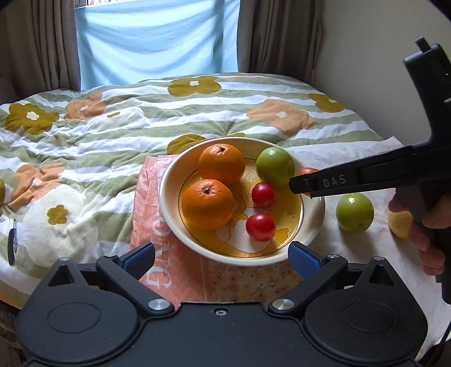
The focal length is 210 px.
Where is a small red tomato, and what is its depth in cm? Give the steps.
Position in the image: (260, 226)
Endpoints: (246, 228), (275, 226)
Size in pixels = √((275 − 246)² + (228 − 226)²) = 29 px
Physical size ≈ 3.2 cm
Depth = focal length × physical size ÷ size in pixels = 210 × 3.2 ÷ 29 = 23.2 cm
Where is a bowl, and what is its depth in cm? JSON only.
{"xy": [298, 216], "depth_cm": 25.1}
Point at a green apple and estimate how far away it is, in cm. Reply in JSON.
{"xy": [274, 165], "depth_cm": 25.5}
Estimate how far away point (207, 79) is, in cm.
98.3
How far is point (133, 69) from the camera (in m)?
1.17
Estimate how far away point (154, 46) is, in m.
1.10
